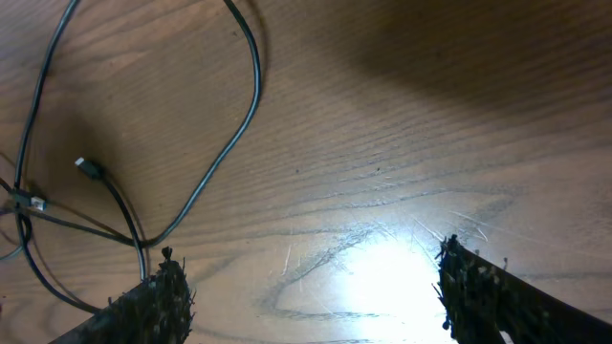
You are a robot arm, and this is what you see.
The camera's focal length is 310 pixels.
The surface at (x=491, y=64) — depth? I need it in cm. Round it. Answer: 17 centimeters
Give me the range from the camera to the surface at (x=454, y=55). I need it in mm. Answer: 180 millimeters
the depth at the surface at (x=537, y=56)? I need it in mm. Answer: 166 millimeters
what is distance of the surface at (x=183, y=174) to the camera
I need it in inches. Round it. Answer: 10 inches
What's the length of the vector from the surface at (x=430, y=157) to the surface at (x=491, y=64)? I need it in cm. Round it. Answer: 6 centimeters
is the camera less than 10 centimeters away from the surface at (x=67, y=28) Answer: no
